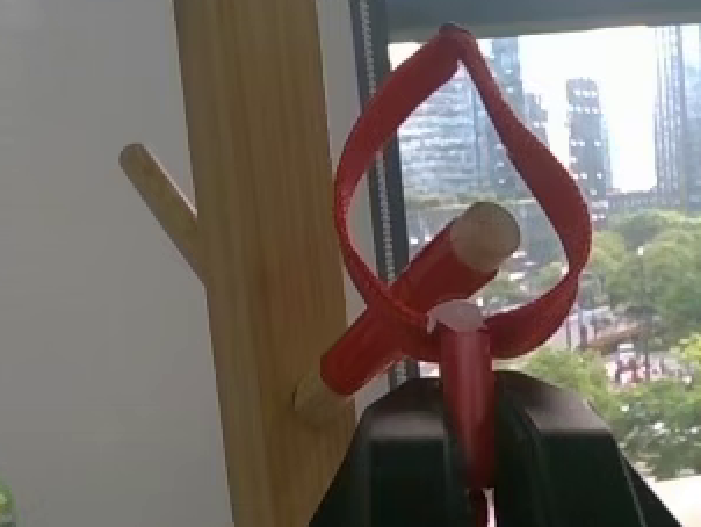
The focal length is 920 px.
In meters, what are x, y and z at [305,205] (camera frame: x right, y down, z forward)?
(-0.008, -0.010, 0.163)

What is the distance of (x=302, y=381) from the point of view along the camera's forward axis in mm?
154

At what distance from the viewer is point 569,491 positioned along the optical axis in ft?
0.231

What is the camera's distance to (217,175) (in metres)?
0.163

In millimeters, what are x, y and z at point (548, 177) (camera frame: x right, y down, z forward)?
(24, -11, 113)

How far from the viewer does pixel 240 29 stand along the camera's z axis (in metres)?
0.163

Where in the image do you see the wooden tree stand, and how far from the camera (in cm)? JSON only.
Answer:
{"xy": [249, 198], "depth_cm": 16.1}

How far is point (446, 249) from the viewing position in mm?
122

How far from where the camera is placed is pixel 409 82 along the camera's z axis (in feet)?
0.420

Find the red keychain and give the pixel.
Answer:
(453,224)

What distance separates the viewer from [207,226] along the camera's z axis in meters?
0.165

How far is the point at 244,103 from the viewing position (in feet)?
0.532
